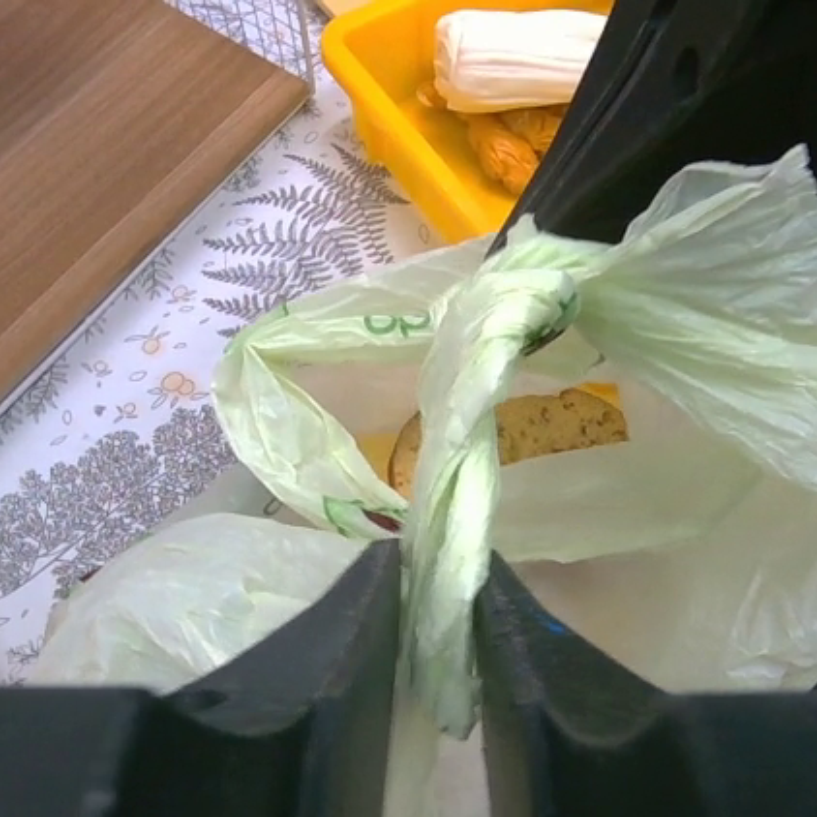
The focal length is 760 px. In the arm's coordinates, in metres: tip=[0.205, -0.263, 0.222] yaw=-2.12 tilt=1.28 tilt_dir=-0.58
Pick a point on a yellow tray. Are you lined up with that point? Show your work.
Yellow tray: at (376, 47)
Where the gripper would land if lowered straight down: (434, 563)
Offset right in the image ≈ -0.024 m
Offset up in the image ≈ 0.322 m
Image right, in the arm's axes = (cos(yaw), sin(yaw)) = (cos(-2.12), sin(-2.12)) = (-0.522, -0.853)
Image up, in the arm's axes = (-sin(yaw), cos(yaw)) = (0.853, -0.522)
Move = offset right × image right + offset up × image up = -0.024 × (-0.522, -0.853) + 0.322 × (0.853, -0.522) = (0.287, -0.148) m
New position = tip + move = (0.205, -0.263) + (0.287, -0.148) = (0.492, -0.411) m
Length of the move = √(0.287² + (-0.148)²) = 0.323 m
Lined up (within 0.02 m)? 0.323 ≥ 0.02, so no
